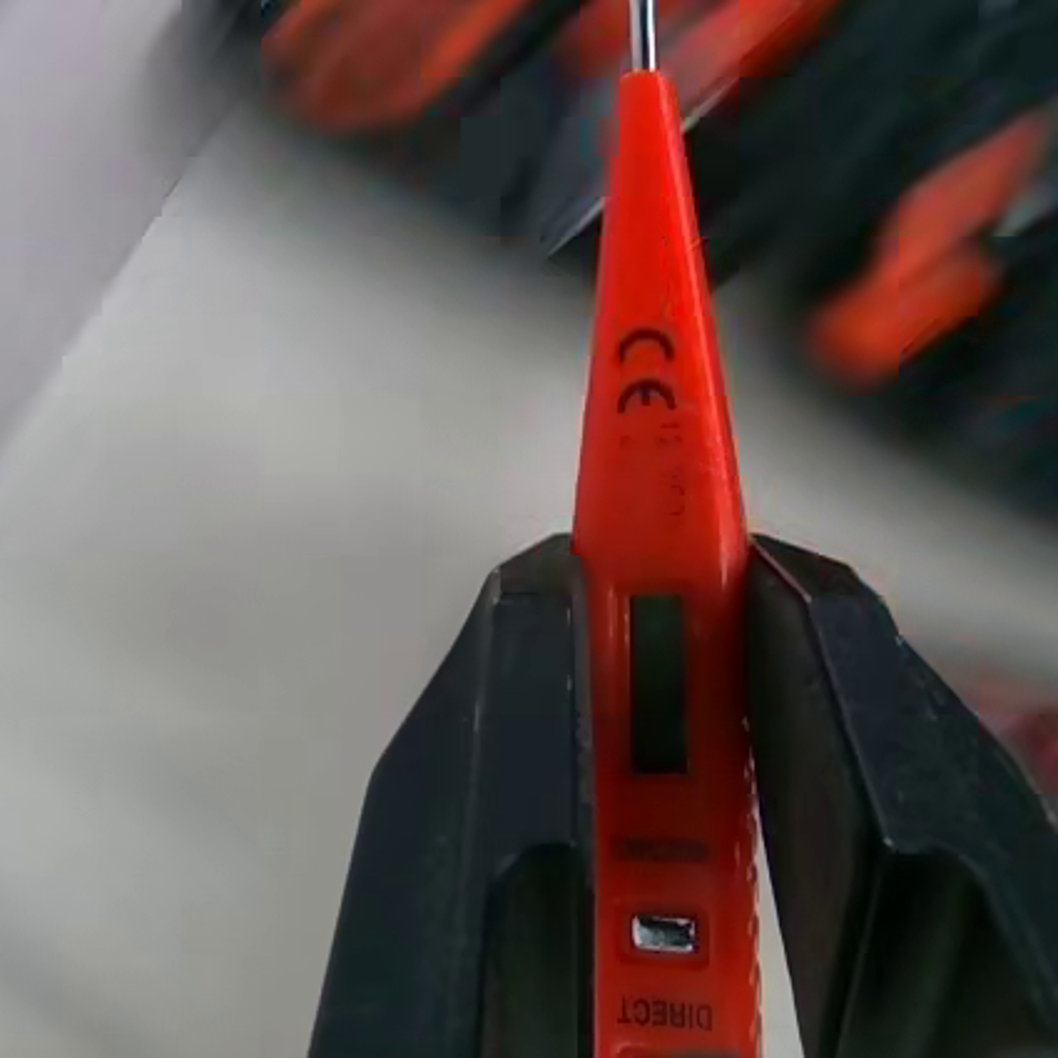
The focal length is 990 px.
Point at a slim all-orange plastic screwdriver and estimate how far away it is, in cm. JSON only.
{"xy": [655, 414], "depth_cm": 9.0}
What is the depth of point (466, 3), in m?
0.21
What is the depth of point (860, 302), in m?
0.19
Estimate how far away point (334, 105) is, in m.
0.20
